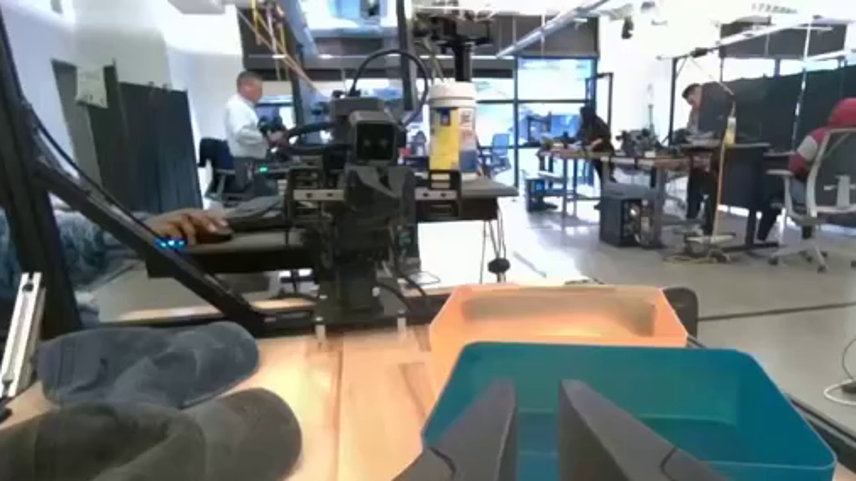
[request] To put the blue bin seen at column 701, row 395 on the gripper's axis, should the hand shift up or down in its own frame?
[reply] down
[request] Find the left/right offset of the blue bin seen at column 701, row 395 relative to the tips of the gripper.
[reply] right by 17.4 cm
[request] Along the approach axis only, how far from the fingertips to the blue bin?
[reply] 33.0 cm
